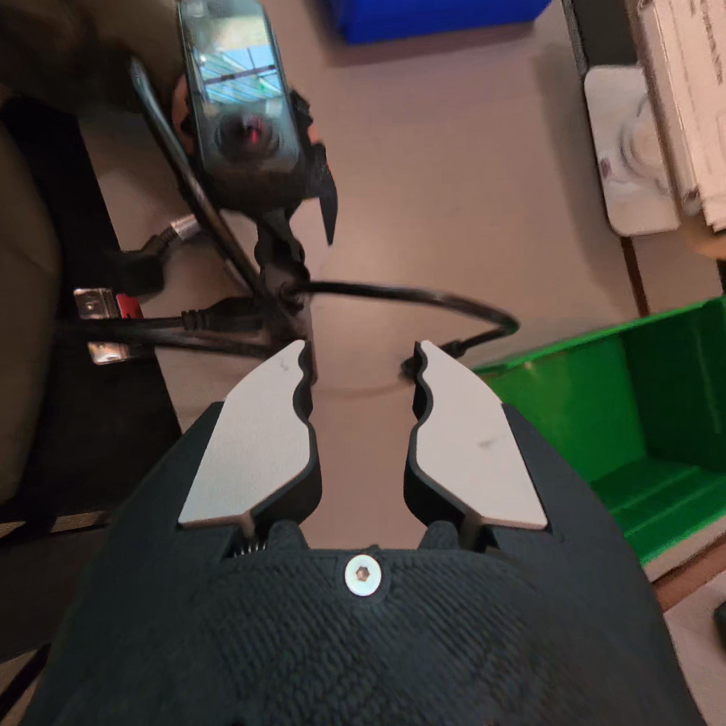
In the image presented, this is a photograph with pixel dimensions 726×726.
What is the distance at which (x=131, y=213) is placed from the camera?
10.66 inches

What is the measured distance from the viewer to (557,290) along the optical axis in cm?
38.8

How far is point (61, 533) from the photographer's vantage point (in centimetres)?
26.4

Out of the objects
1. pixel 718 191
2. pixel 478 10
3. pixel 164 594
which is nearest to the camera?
pixel 164 594

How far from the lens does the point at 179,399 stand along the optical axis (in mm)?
277

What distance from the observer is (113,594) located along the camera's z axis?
2.00 inches

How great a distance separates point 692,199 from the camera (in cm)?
30.6

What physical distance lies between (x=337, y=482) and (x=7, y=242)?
1.101 feet

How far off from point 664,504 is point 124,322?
0.55 m

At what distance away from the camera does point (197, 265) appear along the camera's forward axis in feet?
0.93

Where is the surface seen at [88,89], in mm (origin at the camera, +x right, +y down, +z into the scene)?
(-194, -193, 215)

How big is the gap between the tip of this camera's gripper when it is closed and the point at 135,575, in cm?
10.9

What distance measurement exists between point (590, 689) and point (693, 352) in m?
0.46

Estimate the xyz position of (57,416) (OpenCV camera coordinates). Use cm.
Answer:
(-27.3, 4.8, 27.3)

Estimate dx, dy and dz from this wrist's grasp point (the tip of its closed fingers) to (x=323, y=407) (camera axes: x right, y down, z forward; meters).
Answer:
(-0.040, 0.053, 0.165)

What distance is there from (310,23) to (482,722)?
48.8 cm

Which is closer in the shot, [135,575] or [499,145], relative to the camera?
[135,575]

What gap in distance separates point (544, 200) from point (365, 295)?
0.36 m

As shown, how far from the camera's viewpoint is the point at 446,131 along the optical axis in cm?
35.3

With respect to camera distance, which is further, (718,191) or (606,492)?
(606,492)

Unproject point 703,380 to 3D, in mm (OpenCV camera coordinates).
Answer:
(382, 19, 341)

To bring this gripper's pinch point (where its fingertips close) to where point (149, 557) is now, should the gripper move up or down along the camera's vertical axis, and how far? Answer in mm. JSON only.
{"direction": "down", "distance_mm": 43}

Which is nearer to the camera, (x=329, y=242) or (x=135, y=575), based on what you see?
(x=135, y=575)

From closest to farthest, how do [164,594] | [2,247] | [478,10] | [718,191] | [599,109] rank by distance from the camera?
[164,594] → [2,247] → [718,191] → [478,10] → [599,109]

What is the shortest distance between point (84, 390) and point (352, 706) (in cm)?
34.9

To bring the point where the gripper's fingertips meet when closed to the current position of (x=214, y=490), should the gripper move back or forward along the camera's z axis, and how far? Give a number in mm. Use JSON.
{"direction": "back", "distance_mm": 77}

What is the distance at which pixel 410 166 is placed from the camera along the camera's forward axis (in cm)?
34.1
